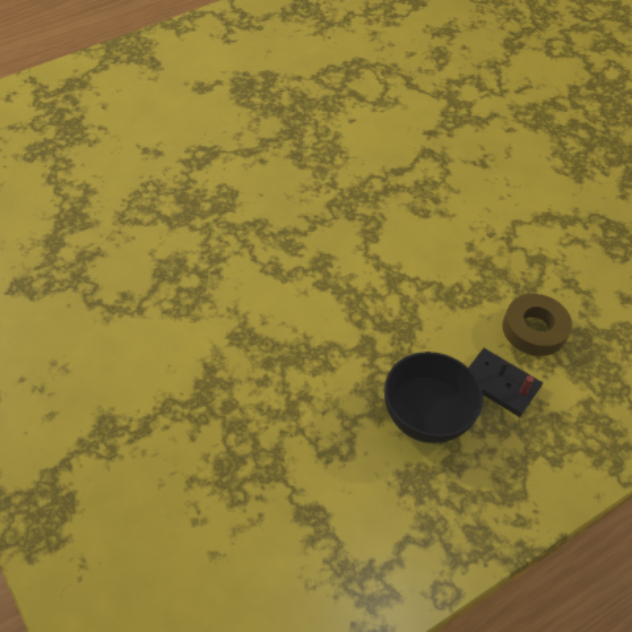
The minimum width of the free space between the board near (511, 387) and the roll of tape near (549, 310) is 2.6 cm.
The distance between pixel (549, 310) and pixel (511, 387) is 10.3 cm.
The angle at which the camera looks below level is 54°.
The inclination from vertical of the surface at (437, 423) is 90°.
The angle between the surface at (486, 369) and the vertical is 89°.
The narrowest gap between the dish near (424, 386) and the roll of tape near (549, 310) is 8.0 cm.
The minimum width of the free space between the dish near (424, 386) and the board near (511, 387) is 1.1 cm.
